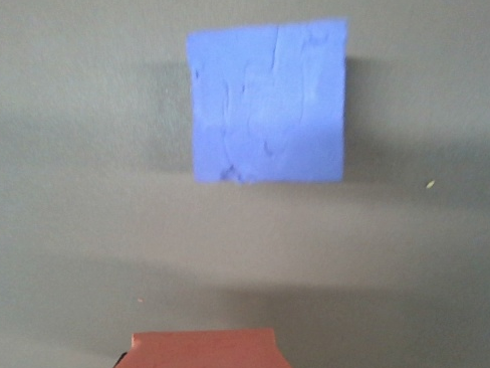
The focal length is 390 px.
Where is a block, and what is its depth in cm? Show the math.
Pixel: (267, 81)
Opposite edges: (266, 26), (268, 180)
Span in pixels = √((268 - 266)² + (180 - 26)²) = 154 px
Real span ≈ 5.8 cm
Depth = focal length · real span / span in pixels = 390 · 5.8 / 154 = 14.7 cm
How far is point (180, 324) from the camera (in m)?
0.250
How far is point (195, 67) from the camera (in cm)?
15.3
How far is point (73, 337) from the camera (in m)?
0.267
